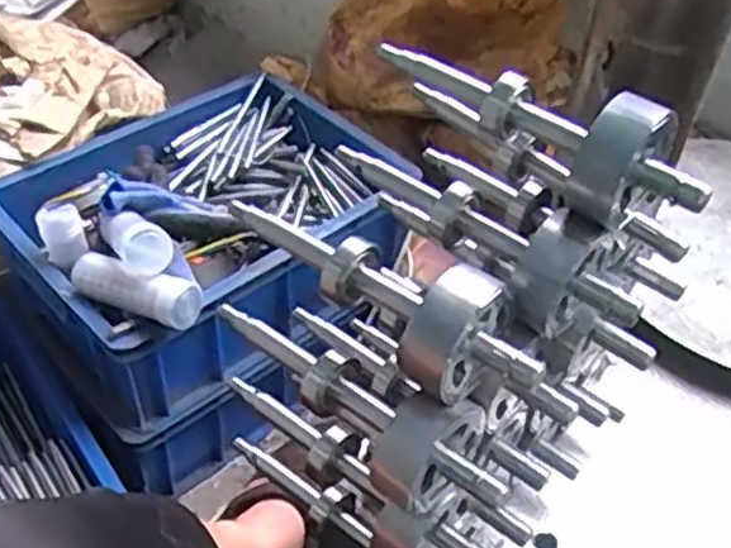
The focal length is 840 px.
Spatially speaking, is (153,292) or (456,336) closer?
(456,336)

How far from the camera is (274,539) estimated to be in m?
0.80

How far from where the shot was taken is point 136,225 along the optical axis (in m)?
0.77

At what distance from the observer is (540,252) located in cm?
33.4

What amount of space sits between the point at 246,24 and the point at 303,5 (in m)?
0.15

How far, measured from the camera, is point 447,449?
0.33 m

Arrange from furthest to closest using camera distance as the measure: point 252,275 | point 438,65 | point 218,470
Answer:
1. point 218,470
2. point 252,275
3. point 438,65

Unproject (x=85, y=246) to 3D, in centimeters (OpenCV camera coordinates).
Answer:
(-27.4, -2.7, 82.2)

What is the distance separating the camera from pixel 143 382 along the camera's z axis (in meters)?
0.85

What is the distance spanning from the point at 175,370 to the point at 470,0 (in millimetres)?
574

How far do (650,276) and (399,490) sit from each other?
0.18 meters

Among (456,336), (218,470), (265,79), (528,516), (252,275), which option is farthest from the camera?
(265,79)

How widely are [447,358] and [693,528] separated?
10.37 inches

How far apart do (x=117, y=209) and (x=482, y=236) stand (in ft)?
1.80

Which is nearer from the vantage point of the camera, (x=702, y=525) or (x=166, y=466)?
(x=702, y=525)

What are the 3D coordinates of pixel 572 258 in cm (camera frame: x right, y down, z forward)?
(8.2, -0.6, 33.1)

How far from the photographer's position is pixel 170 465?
0.93 meters

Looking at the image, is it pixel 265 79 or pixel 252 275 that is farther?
pixel 265 79

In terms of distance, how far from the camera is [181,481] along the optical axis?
0.97 metres

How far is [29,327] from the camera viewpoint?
98.3 centimetres

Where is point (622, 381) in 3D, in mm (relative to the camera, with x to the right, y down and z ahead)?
(169, 71, 546)

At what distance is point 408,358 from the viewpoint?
31.5 cm

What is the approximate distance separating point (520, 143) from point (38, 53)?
0.84 meters
